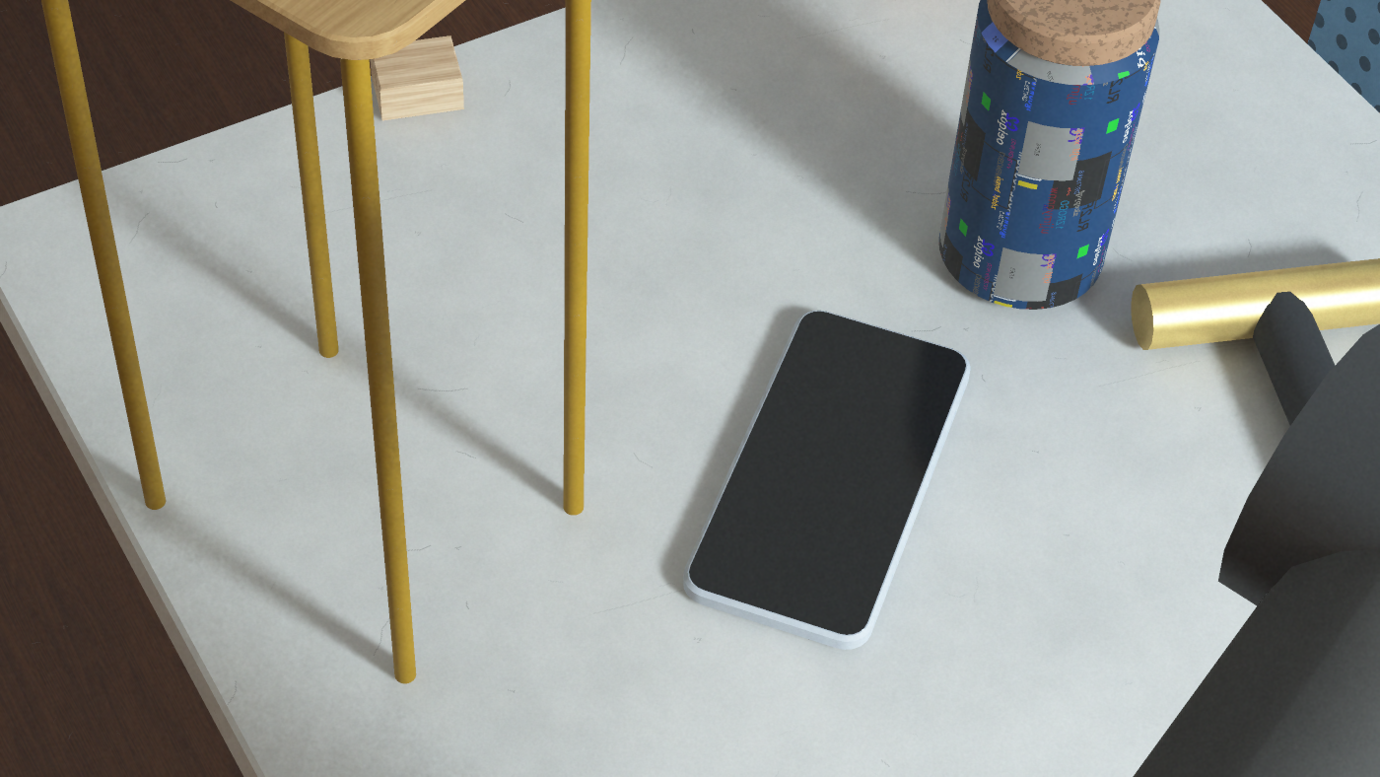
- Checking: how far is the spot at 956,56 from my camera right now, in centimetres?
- approx. 112.1 cm
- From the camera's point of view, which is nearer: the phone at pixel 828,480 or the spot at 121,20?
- the phone at pixel 828,480
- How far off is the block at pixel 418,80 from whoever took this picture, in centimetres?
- approx. 107.1 cm
